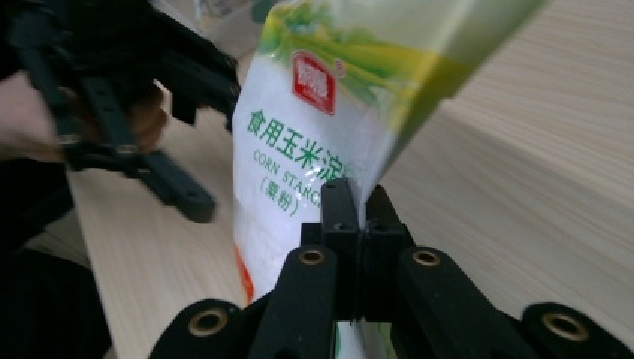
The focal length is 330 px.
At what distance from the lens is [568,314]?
0.054 metres

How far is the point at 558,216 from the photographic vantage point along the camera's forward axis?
190mm

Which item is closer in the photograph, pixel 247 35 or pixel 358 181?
pixel 358 181

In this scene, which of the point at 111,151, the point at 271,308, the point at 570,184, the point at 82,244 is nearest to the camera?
the point at 271,308

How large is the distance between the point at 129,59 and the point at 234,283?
0.151 metres

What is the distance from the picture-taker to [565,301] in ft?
0.541

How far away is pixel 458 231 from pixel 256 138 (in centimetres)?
13.5

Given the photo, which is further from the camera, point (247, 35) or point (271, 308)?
point (247, 35)

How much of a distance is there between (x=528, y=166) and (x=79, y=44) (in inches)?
10.55

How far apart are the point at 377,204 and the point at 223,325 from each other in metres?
0.050

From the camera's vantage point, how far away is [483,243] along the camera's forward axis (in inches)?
7.58

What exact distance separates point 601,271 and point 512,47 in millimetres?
201

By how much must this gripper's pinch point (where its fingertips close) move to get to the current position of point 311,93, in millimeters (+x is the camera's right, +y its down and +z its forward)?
(-11, -37, 5)

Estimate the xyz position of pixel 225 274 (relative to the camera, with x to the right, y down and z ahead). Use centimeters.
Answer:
(-6.4, 6.6, 22.6)

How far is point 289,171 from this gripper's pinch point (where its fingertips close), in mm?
25

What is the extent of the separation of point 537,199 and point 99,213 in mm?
351

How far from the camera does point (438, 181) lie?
22.4 cm

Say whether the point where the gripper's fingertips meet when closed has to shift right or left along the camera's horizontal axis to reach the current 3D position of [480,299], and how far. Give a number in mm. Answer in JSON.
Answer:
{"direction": "right", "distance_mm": 20}

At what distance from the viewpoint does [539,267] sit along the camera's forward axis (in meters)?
0.177

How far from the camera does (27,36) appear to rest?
0.154 metres

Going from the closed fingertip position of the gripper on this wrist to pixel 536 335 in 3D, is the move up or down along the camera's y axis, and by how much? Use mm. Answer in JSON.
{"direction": "down", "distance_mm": 18}

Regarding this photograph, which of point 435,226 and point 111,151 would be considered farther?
point 435,226

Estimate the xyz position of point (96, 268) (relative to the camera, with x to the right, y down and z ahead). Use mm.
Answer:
(-176, 71, 258)

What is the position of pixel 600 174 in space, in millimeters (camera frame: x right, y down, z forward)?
(174, -3, 198)

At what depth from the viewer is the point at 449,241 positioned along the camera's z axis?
0.199m

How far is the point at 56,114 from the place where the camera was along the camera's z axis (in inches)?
5.84

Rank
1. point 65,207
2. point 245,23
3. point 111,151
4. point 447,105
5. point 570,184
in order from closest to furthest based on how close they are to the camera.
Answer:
point 111,151
point 570,184
point 447,105
point 245,23
point 65,207
